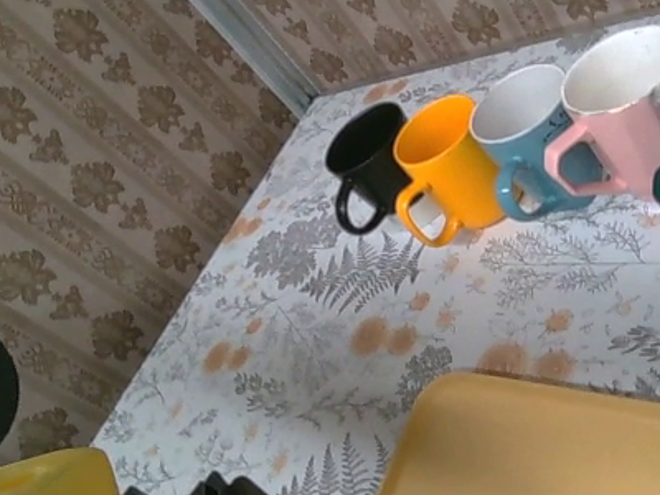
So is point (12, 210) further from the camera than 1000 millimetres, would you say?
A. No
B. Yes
A
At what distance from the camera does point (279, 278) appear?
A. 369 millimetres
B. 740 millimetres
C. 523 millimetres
B
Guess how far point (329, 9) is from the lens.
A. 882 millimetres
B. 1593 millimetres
A
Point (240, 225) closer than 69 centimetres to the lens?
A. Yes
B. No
B
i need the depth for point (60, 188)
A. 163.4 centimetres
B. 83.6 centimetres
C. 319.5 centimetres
B
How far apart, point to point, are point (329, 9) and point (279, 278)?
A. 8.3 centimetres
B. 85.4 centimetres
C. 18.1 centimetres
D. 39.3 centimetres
D
